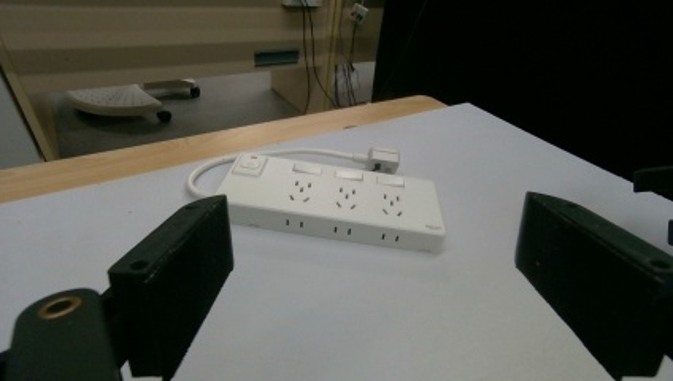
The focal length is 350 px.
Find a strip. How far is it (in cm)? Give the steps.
Pixel: (334, 200)
Edges: (221, 185), (441, 218)
Size in pixels = √((441 − 221)² + (218 − 185)²) = 222 px
True size ≈ 21.0 cm
Distance = focal length × true size ÷ size in pixels = 350 × 21.0 ÷ 222 = 33.1 cm
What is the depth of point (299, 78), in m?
1.908
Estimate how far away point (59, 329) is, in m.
0.053
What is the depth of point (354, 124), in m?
0.566
